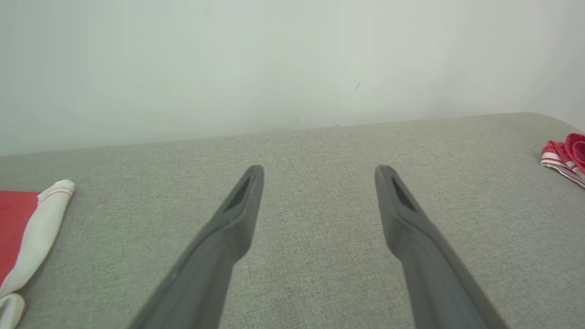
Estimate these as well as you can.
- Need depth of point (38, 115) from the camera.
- It's roughly 41.8 centimeters from the lens.
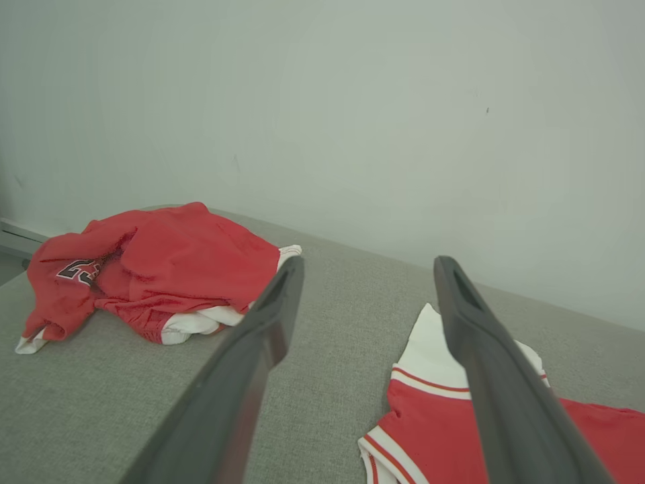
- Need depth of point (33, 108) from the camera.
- It's roughly 63.4 centimeters from the lens.
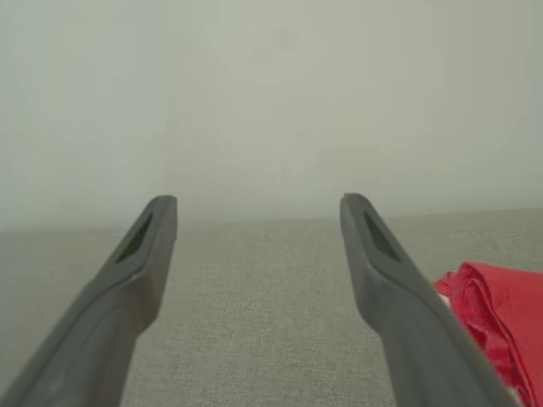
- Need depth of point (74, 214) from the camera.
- It's roughly 70.4 centimeters from the lens.
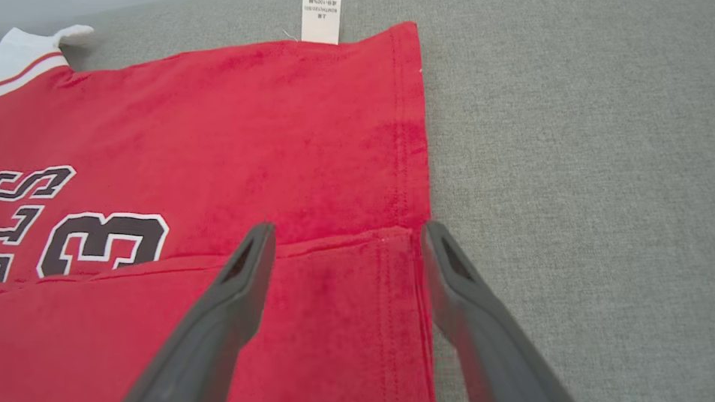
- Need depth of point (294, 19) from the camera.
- It's roughly 28.1 centimeters from the lens.
